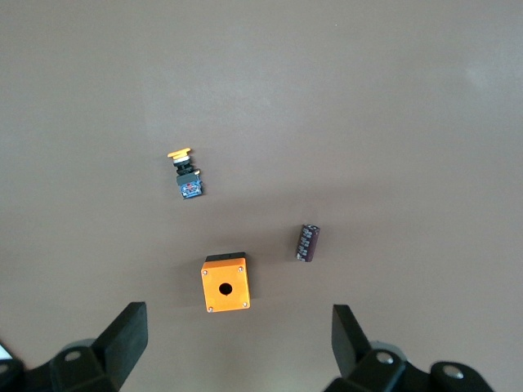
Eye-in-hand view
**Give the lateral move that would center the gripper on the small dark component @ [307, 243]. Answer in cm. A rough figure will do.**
9 right

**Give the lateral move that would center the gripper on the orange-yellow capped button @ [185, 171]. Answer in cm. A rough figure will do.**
11 left

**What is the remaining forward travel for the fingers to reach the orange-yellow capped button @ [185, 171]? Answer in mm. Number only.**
368

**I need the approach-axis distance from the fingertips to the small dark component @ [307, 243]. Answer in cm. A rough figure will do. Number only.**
38

